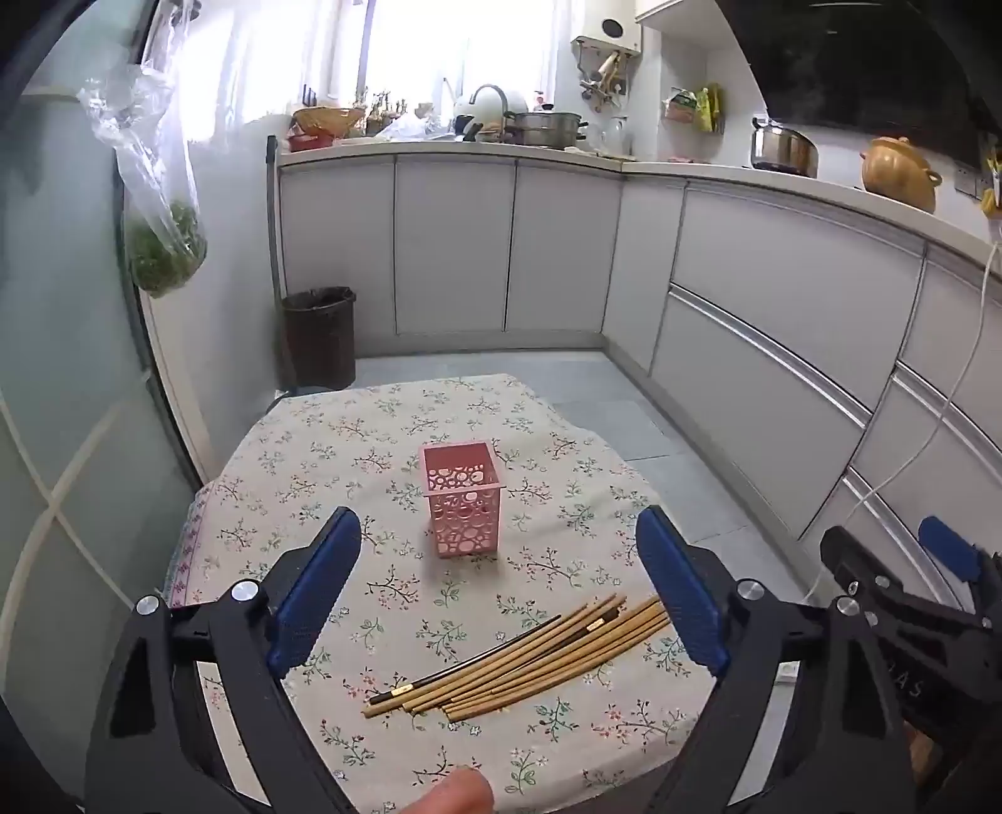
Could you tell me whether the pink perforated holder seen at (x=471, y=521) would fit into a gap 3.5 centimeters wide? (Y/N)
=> N.
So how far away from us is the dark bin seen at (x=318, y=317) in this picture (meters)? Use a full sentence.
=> Looking through the camera, the dark bin seen at (x=318, y=317) is about 1.006 meters away.
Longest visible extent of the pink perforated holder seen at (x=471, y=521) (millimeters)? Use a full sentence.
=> The longest visible dimension of the pink perforated holder seen at (x=471, y=521) is 122 millimeters.
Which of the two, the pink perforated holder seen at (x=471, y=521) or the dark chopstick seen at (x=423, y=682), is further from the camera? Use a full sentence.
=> Of the pink perforated holder seen at (x=471, y=521) and the dark chopstick seen at (x=423, y=682), the camera is farther from the pink perforated holder.
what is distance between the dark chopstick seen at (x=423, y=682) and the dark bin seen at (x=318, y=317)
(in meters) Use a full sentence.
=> The segment joining the dark chopstick seen at (x=423, y=682) and the dark bin seen at (x=318, y=317) has a length of 1.003 meters.
